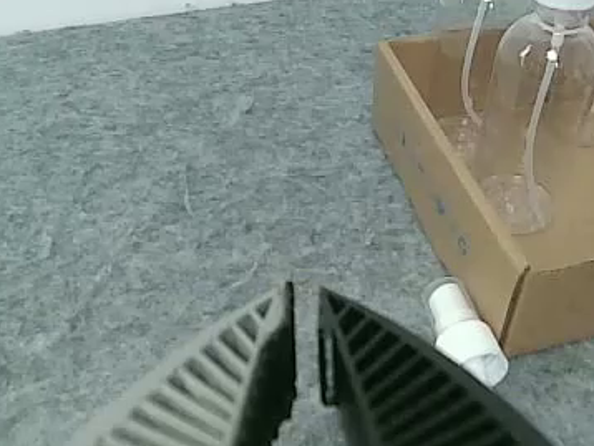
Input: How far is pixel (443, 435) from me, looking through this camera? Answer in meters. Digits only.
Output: 0.093
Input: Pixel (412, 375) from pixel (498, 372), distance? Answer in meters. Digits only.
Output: 0.195
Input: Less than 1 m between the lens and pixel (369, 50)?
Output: yes
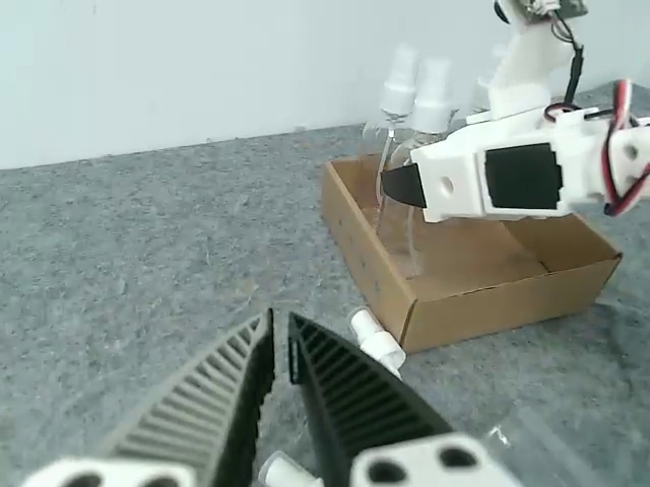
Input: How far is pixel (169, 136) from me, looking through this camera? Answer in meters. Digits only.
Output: 0.494
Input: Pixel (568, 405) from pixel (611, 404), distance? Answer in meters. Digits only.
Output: 0.028
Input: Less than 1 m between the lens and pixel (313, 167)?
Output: yes
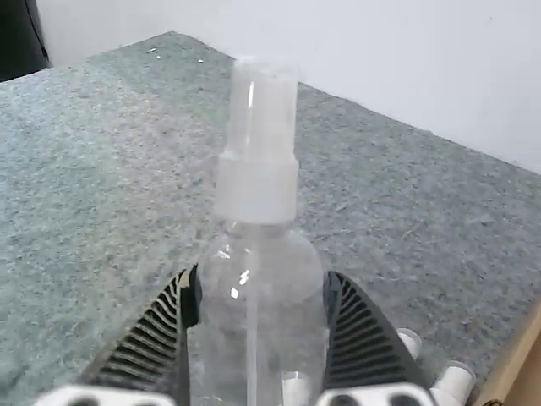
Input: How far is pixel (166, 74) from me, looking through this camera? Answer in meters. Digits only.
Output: 0.504
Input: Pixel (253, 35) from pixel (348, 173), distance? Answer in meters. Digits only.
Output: 0.282
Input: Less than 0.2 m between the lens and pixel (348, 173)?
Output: no
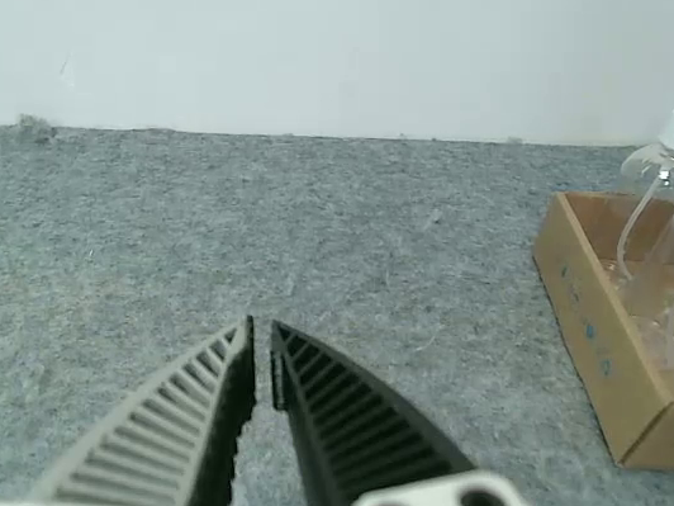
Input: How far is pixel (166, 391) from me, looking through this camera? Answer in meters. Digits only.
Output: 0.102
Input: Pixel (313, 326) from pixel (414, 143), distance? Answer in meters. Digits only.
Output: 0.251
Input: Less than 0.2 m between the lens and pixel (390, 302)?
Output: no
